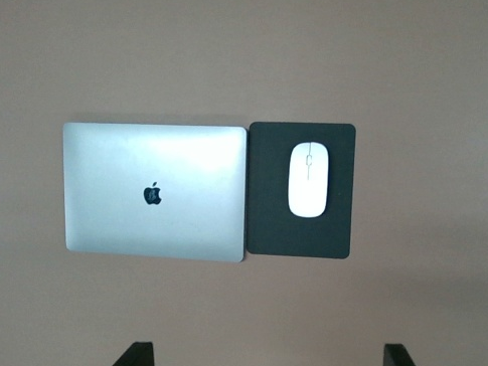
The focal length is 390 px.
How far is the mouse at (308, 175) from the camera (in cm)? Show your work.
Physical size: about 11.4 cm
Endpoints: (306, 217), (310, 142)
Size in pixels = sqrt((310 - 306)^2 + (217 - 142)^2) = 75 px
Distance from the camera = focal length * physical size / size in pixels = 390 * 11.4 / 75 = 59.3 cm
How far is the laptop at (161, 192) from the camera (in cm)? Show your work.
Physical size: about 30.3 cm
Endpoints: (65, 190), (245, 194)
Size in pixels = sqrt((245 - 65)^2 + (194 - 190)^2) = 180 px
Distance from the camera = focal length * physical size / size in pixels = 390 * 30.3 / 180 = 65.7 cm
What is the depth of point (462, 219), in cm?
59.1
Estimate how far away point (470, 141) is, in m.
0.578
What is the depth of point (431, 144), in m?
0.584
